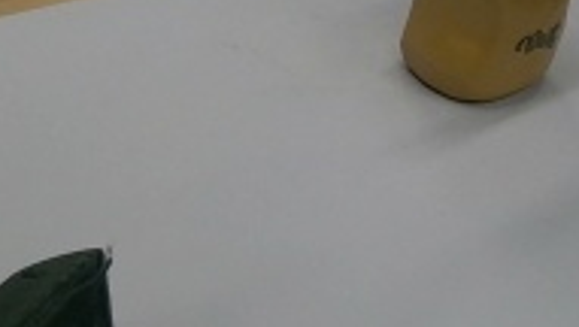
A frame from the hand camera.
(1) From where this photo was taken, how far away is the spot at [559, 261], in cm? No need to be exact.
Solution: Roughly 25cm.
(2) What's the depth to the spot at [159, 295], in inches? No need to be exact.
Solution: Roughly 9in.
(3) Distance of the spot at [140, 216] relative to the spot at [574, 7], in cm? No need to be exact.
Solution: Roughly 33cm.
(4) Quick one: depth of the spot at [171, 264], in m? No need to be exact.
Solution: Roughly 0.25m.
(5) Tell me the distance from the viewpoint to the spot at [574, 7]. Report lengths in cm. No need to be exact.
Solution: Roughly 44cm.
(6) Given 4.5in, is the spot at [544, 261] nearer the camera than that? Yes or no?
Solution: No.
